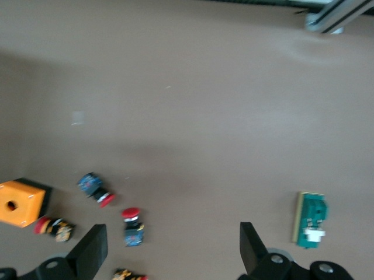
the load switch near (309, 218) length = 12.1 centimetres
